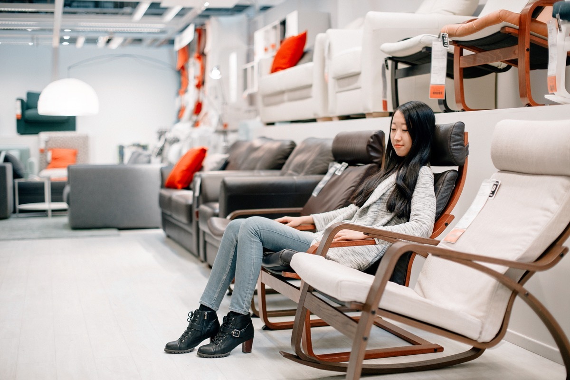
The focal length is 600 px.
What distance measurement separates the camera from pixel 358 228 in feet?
6.84

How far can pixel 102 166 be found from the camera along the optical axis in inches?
228

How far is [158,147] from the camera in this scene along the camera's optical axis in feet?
27.1

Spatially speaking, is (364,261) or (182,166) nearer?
(364,261)

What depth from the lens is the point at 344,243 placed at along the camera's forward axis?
85.5 inches

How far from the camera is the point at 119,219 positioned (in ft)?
19.2

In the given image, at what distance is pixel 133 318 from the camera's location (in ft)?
9.37

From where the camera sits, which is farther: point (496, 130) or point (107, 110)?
point (107, 110)

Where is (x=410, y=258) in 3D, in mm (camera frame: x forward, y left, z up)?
(2230, -468, -256)

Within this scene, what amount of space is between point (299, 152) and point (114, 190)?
2.56 metres

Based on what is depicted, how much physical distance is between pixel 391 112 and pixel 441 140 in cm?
137

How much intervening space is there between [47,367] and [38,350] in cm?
23

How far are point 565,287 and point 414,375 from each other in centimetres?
66

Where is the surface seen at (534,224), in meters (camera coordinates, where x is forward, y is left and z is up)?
(1.92, -0.80, -0.11)

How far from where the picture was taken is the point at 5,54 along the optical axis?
1133 cm

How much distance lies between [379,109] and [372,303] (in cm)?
214

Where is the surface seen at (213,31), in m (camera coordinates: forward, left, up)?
(9.18, 1.10, 2.44)

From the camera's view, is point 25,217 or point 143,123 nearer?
point 25,217

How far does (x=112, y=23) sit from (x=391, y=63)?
707 centimetres

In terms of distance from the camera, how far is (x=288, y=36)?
22.4ft

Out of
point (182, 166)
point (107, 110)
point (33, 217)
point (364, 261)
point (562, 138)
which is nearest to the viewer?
point (562, 138)

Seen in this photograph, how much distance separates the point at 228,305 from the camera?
3.11m

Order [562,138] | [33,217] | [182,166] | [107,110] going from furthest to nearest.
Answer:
[107,110] > [33,217] > [182,166] > [562,138]
